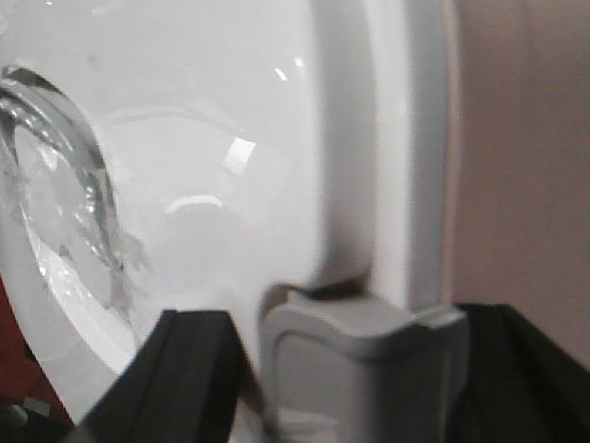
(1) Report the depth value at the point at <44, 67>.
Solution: 17 centimetres
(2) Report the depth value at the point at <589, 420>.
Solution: 8 centimetres
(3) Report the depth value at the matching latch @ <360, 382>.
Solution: 8 centimetres
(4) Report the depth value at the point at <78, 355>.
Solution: 28 centimetres
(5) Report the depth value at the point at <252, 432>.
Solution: 12 centimetres
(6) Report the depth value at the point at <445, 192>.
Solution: 9 centimetres
